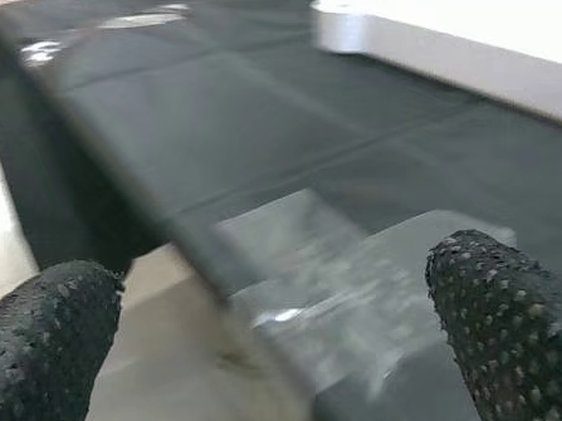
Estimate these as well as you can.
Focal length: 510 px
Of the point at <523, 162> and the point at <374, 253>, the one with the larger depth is the point at <523, 162>.
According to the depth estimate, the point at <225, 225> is 218 mm from the camera.
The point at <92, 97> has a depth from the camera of 339 mm.
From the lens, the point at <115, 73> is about 371 mm away.
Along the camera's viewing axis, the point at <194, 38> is 437 mm out.
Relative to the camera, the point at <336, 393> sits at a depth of 152 mm.
